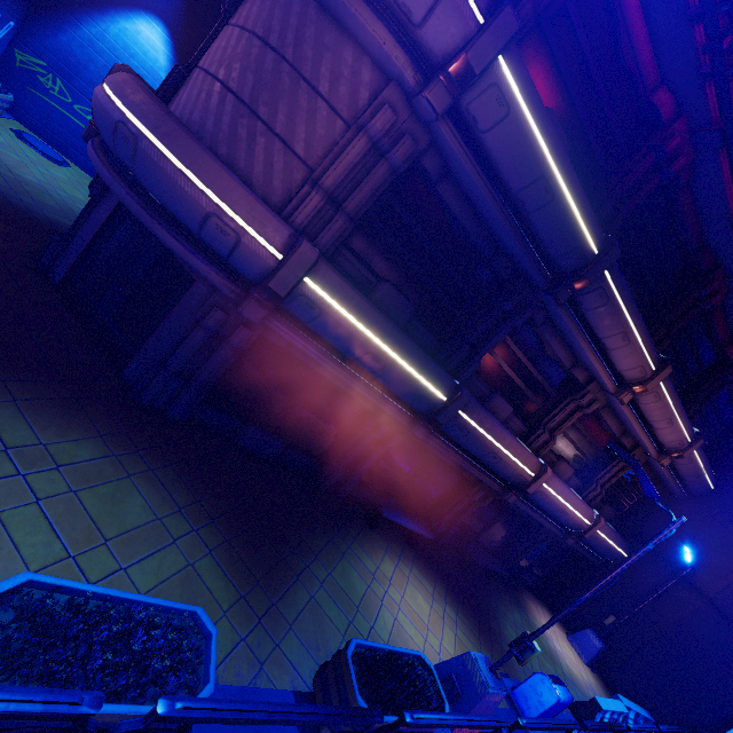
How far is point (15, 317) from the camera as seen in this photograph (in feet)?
22.3

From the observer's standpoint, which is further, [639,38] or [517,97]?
[639,38]

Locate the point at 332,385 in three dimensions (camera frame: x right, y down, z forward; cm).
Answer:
(-84, 47, 916)

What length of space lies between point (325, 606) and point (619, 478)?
47.7 ft

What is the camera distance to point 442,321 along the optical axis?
30.7ft

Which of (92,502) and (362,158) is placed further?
(362,158)

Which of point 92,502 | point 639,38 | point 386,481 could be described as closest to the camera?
point 92,502

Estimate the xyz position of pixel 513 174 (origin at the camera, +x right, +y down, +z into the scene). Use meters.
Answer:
(2.80, -3.65, 6.97)

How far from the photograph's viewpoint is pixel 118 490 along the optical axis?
568 cm

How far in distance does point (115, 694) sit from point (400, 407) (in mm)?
6932

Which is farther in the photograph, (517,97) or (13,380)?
(517,97)

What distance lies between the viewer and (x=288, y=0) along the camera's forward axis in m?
6.32

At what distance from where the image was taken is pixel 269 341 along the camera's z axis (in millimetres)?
8180

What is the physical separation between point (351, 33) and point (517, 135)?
3.29 metres

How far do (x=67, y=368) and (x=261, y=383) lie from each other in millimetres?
3623

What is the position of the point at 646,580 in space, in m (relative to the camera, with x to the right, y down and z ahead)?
(12.19, 9.30, 15.95)

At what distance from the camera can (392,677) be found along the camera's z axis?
5637 mm

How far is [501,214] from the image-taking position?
743 cm

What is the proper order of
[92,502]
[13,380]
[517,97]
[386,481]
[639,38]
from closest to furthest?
[92,502], [13,380], [517,97], [639,38], [386,481]

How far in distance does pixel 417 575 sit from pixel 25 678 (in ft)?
30.3

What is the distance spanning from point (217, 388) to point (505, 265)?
7376mm

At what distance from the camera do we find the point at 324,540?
8539 mm

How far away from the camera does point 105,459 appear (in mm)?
5926
